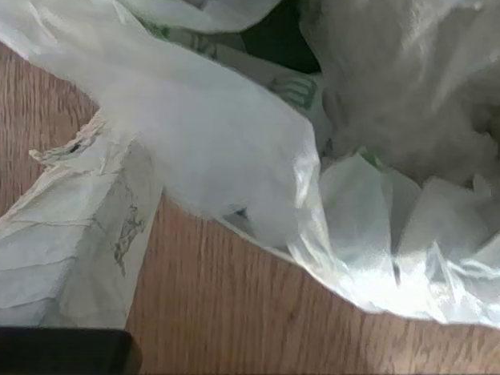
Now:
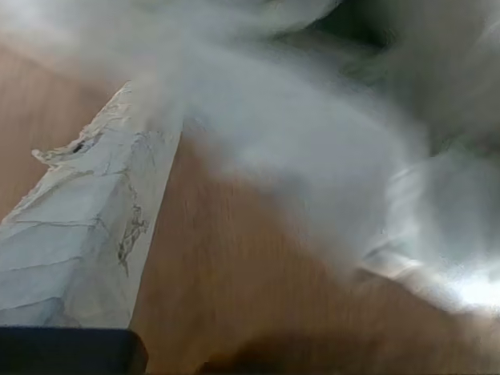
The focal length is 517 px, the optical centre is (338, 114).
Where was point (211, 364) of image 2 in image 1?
out of view
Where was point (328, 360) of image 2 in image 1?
out of view
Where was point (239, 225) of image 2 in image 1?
[154, 267]
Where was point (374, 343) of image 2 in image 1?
out of view
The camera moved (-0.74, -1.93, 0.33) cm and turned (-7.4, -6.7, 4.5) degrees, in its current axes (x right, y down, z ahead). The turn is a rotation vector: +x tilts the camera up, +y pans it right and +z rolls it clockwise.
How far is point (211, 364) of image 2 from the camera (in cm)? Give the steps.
In image 1: out of view, so can't triangulate
Estimated depth ≈ 53.7 cm
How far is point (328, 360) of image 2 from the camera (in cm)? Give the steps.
In image 1: out of view, so can't triangulate
Estimated depth ≈ 51.4 cm
